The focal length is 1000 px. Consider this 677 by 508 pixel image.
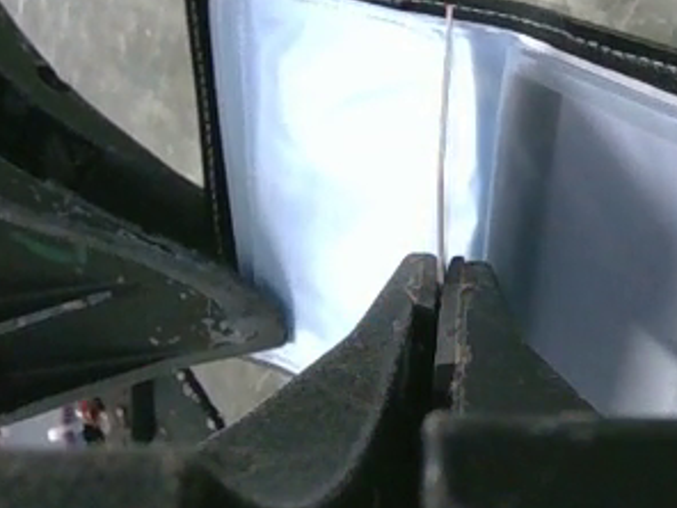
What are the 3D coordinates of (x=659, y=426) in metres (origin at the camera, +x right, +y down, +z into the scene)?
(0.011, 0.006, 0.033)

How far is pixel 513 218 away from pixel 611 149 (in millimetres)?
31

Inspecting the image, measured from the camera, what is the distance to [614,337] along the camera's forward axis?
0.532 feet

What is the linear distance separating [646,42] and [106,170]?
150 millimetres

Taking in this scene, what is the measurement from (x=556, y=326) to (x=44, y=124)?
139mm

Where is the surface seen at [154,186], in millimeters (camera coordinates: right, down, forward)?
(-44, -17, 255)

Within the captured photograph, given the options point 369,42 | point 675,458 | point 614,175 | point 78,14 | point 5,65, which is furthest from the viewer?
point 78,14

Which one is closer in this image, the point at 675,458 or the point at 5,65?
the point at 675,458

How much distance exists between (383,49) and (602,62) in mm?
52

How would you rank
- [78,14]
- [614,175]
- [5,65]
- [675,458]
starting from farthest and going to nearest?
[78,14]
[5,65]
[614,175]
[675,458]

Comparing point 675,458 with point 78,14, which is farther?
point 78,14

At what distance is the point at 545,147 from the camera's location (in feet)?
0.55

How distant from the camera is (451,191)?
0.19 meters

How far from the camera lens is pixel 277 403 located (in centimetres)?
9.3

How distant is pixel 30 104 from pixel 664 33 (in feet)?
0.52

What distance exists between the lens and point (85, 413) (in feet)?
1.67

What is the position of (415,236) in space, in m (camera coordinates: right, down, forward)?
(0.016, -0.004, 0.201)

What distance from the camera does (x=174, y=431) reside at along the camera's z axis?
1.414ft

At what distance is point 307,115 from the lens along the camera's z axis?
212 millimetres

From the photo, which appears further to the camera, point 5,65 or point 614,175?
point 5,65

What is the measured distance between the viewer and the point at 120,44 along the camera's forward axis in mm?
410

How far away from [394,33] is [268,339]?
0.291ft

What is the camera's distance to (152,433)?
0.45m
